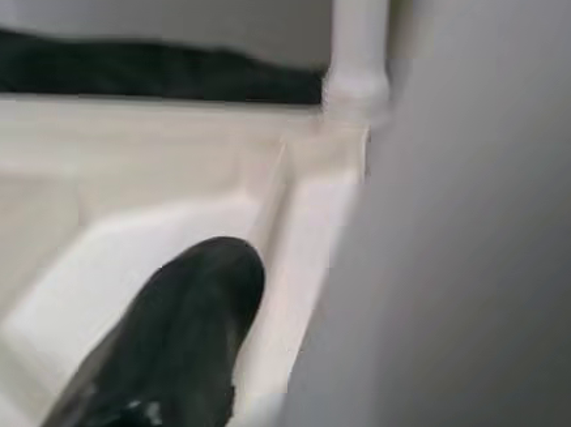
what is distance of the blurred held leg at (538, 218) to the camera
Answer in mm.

87 mm.

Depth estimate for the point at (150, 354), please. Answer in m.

0.065 m.

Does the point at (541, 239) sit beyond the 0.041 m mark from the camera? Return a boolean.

True

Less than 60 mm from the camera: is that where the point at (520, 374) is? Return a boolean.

False

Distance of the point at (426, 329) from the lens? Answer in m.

0.081 m.

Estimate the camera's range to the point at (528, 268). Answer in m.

0.088 m.

